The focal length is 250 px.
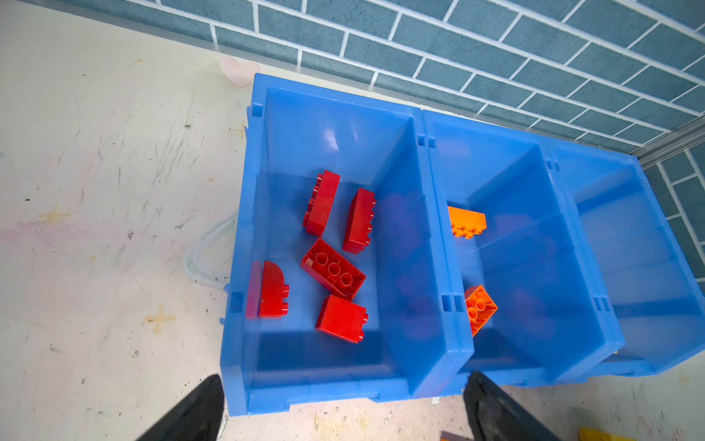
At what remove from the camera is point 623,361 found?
278 millimetres

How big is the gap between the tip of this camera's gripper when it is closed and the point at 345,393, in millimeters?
116

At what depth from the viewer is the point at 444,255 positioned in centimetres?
18.8

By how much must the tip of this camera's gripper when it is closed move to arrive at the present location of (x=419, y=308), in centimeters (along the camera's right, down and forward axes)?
(6.0, 0.3, 10.1)

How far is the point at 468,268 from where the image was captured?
32.3cm

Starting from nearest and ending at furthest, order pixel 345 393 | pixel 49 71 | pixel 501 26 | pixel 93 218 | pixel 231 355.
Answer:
pixel 231 355 < pixel 345 393 < pixel 93 218 < pixel 49 71 < pixel 501 26

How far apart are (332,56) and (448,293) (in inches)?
14.83

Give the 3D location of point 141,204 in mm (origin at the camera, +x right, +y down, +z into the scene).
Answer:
(-209, -31, 254)

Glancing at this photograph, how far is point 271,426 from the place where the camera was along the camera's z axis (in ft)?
0.726

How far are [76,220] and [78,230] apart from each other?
0.033 ft

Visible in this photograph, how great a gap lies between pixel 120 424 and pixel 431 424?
0.279 m

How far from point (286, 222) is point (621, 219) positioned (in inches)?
15.52

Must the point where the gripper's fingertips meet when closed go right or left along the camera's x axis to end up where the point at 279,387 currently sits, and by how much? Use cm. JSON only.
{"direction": "left", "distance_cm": 4.8}

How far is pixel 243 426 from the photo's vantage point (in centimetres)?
21.6

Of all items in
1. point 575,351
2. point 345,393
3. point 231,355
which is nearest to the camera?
point 231,355

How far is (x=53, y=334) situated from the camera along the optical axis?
204 millimetres

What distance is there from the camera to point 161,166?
27.2 cm

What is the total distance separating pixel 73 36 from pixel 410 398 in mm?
525

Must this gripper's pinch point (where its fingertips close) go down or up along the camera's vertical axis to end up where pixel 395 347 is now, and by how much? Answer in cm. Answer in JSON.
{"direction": "down", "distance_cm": 4.7}

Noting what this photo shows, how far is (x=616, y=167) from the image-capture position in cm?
29.4

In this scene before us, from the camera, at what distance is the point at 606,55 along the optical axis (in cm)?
37.7

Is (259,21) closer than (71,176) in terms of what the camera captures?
No

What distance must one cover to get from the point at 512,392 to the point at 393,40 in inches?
18.15

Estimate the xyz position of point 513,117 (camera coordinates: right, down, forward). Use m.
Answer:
(0.331, -0.217, 0.482)

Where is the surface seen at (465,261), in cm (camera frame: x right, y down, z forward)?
(16.0, 3.2, 32.6)

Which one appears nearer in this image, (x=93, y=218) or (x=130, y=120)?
(x=93, y=218)

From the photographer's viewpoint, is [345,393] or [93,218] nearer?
[345,393]
